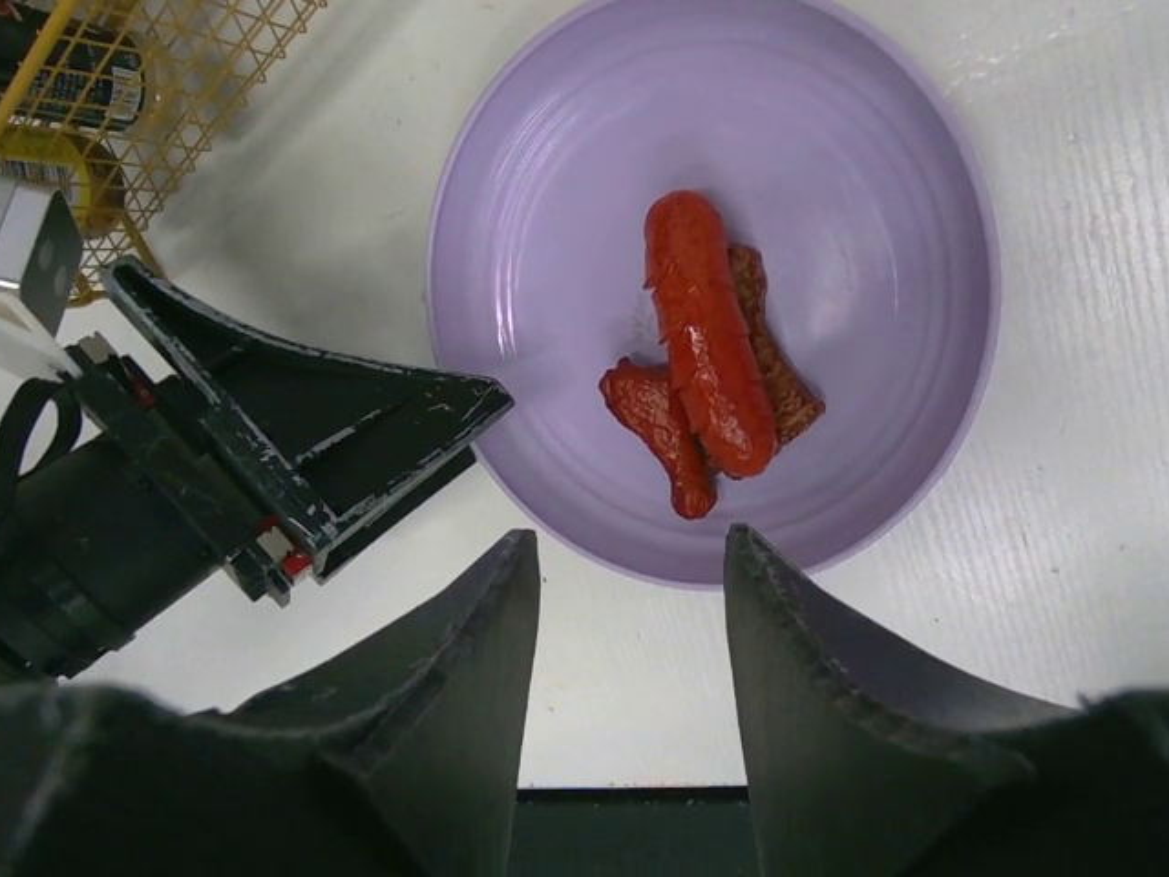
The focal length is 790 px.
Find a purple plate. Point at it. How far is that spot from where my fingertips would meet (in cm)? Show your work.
Where the fingertips would meet: at (622, 531), depth ≈ 14.9 cm
Purple plate: at (751, 101), depth ≈ 26.0 cm
Forward = object depth - fingertip depth = 26.0 - 14.9 = 11.1 cm
Right of the fingertips ≈ 4.2 cm
Down from the fingertips ≈ -12.9 cm
Total distance = sqrt(forward^2 + right^2 + down^2) = sqrt(11.1^2 + 4.2^2 + (-12.9)^2) = 17.5 cm
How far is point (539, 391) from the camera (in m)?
0.32
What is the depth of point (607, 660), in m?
0.34
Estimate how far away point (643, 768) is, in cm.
34.6
